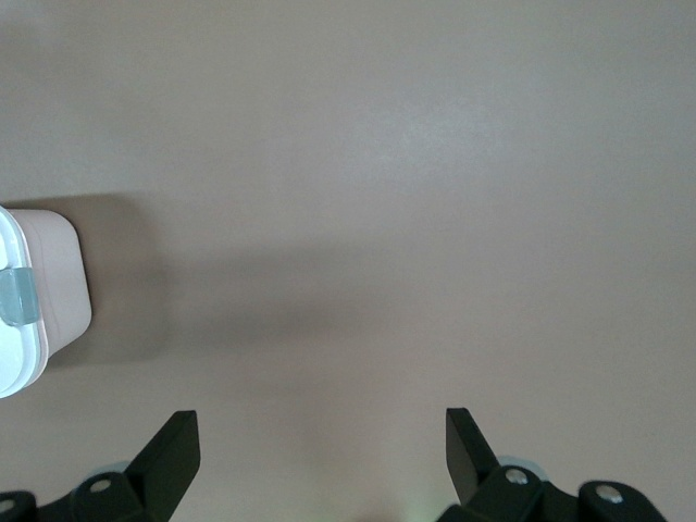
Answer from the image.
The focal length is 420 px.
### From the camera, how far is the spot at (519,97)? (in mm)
Approx. 566 mm

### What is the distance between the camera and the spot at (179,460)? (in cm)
Approx. 13.3 cm

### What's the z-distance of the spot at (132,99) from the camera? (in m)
Approx. 0.584 m

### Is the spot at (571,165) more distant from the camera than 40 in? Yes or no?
No

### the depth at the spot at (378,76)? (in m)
Approx. 0.568 m

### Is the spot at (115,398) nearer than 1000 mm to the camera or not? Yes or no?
Yes

